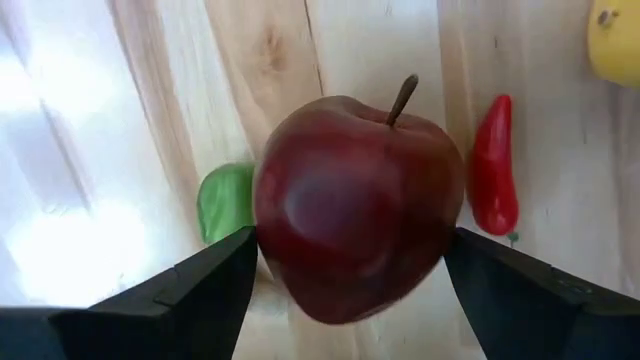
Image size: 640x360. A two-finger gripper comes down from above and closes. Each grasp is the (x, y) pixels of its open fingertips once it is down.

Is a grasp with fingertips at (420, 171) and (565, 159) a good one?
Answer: Yes

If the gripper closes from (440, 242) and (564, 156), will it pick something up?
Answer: Yes

